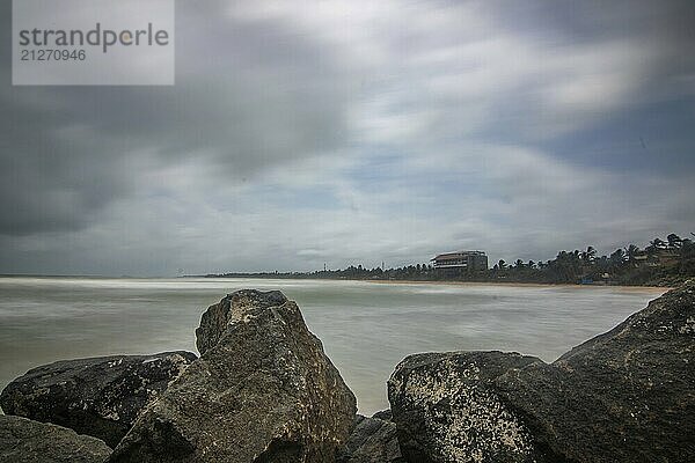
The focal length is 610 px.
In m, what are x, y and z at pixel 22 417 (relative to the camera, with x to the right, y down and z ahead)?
(-2.44, 1.40, 4.55)

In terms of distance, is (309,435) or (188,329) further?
(188,329)

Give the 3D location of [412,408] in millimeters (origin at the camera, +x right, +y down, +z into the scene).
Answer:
(412, 1112, 3812)

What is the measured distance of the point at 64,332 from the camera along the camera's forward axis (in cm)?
1655

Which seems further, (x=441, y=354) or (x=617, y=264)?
(x=617, y=264)

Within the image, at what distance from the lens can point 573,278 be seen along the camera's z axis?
61.2 metres

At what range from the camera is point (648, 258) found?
61094mm

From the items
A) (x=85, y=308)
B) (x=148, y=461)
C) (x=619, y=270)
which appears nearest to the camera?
(x=148, y=461)

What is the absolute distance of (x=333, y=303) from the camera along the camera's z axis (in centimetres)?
3059

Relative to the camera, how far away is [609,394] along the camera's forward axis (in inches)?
136

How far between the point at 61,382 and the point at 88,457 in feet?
4.50

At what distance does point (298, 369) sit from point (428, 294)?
39342 millimetres

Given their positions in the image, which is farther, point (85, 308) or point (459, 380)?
point (85, 308)

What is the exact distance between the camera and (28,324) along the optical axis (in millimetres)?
18172

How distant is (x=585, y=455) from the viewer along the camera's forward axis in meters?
3.37

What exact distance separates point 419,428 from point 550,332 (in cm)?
1512

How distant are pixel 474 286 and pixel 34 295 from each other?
41.1 metres

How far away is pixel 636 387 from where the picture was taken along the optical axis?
136 inches

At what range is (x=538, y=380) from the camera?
11.8ft

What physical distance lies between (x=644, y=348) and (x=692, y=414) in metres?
0.45

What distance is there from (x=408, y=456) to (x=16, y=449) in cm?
246

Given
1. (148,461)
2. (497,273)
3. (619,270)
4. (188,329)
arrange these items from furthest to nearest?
(497,273)
(619,270)
(188,329)
(148,461)

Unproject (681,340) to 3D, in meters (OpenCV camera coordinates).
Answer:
(1.98, 0.65, 3.58)
